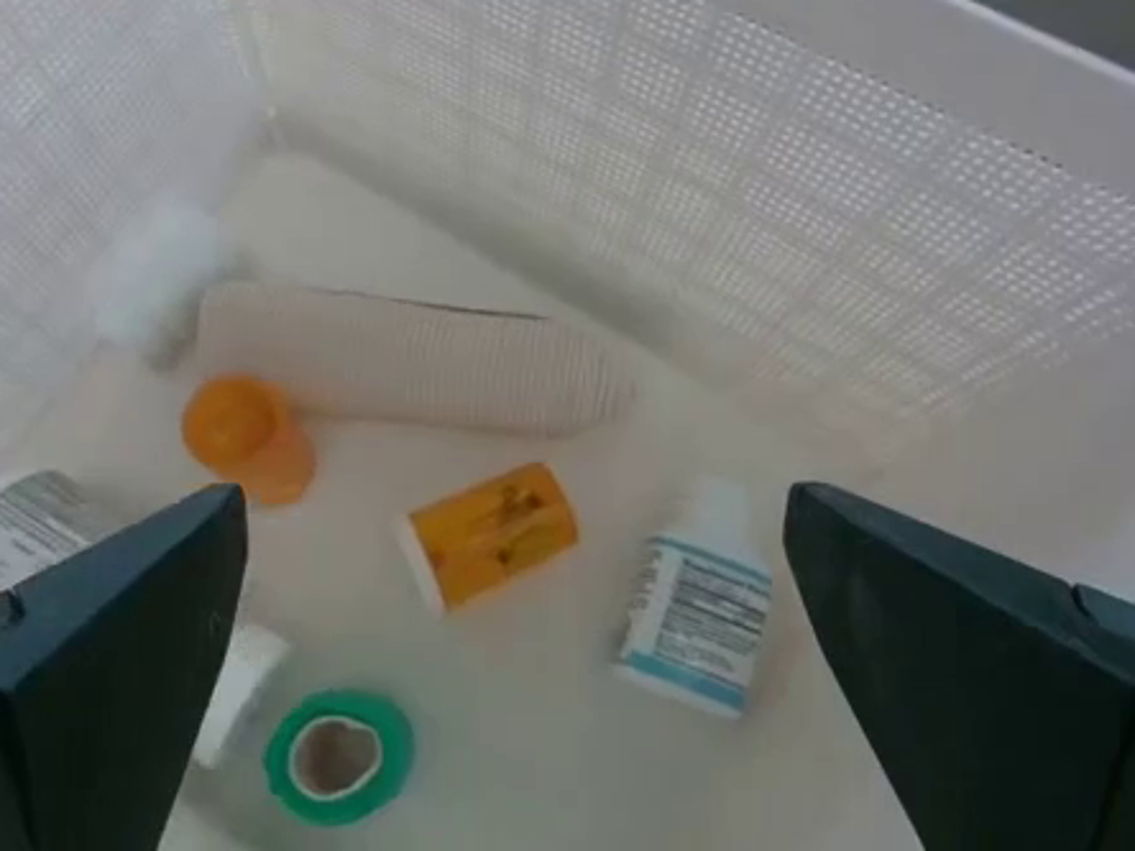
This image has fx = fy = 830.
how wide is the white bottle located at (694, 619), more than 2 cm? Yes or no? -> Yes.
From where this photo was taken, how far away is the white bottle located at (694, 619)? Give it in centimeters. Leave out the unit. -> 32.2
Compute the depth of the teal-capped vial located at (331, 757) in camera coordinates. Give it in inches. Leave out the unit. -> 12.3
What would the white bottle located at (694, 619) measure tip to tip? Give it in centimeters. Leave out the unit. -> 8.9
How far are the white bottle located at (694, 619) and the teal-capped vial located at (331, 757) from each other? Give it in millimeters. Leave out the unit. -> 148
